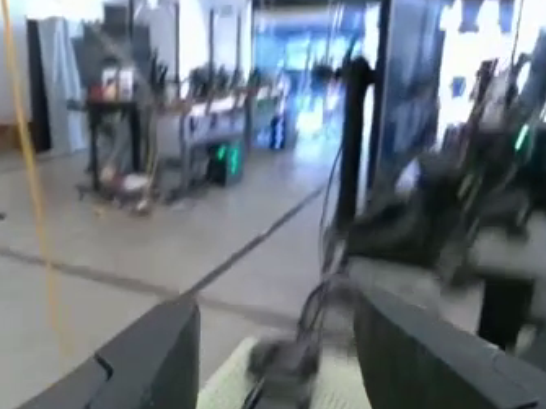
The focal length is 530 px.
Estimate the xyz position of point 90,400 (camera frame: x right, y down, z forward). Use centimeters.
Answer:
(-2.2, 2.3, 6.1)

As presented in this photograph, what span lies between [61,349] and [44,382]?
0.271 metres

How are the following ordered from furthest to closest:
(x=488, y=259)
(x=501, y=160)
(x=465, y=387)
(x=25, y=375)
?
(x=25, y=375) → (x=488, y=259) → (x=501, y=160) → (x=465, y=387)

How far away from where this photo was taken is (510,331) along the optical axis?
3.667ft

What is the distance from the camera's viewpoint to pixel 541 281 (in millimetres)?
1084

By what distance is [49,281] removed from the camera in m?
3.044

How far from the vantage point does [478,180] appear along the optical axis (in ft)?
2.059

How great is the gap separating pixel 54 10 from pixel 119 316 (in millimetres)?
3624

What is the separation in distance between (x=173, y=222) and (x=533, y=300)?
353.0 centimetres

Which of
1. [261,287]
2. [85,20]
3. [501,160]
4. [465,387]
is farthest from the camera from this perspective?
[85,20]

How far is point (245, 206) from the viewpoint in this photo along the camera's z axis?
16.146 feet

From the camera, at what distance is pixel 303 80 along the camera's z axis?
17.444 ft

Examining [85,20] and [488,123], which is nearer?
[488,123]

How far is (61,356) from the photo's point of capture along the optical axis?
2.398 meters

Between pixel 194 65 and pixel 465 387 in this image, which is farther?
pixel 194 65

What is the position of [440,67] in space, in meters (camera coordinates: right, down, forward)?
(0.453, -0.374, 1.493)

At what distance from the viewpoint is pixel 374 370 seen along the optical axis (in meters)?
0.096

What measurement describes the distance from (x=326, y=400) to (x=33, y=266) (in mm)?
3185

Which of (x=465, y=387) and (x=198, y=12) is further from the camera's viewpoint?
(x=198, y=12)

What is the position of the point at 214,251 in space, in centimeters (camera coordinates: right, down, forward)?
(-43.5, 34.3, 380.9)

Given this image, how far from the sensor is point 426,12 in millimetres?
1259

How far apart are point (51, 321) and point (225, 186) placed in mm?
2923

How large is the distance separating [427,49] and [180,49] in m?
4.196
